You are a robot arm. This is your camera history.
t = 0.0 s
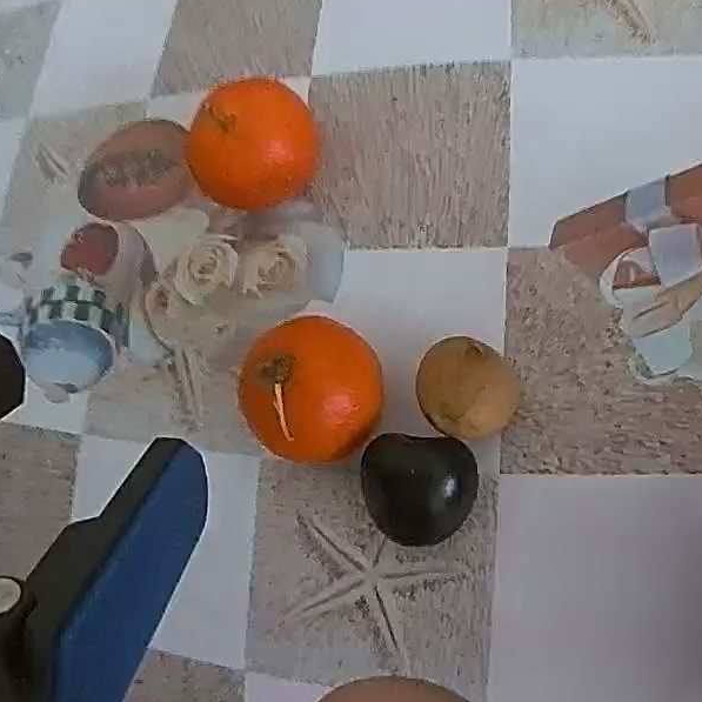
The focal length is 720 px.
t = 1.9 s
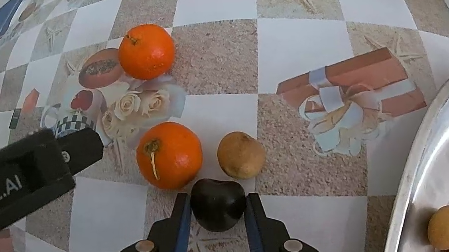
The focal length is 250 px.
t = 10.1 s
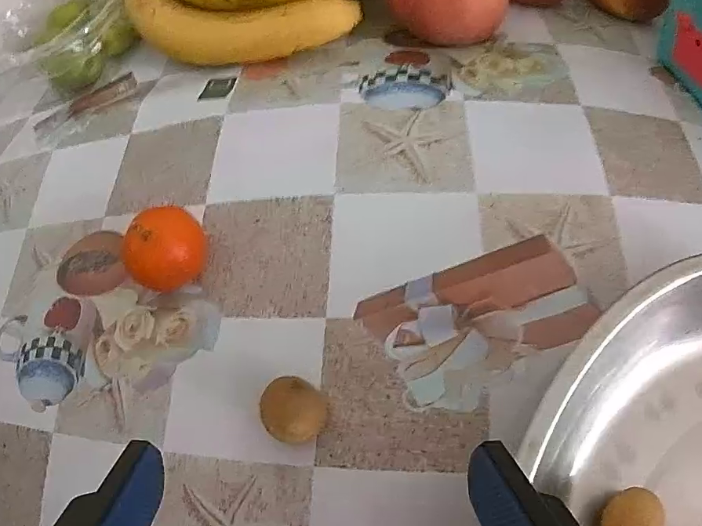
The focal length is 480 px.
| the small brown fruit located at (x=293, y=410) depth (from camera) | 7 in |
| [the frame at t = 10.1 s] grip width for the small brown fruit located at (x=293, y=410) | 1 in |
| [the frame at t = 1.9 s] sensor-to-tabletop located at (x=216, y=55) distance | 6 in |
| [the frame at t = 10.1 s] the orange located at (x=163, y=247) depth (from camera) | 8 in |
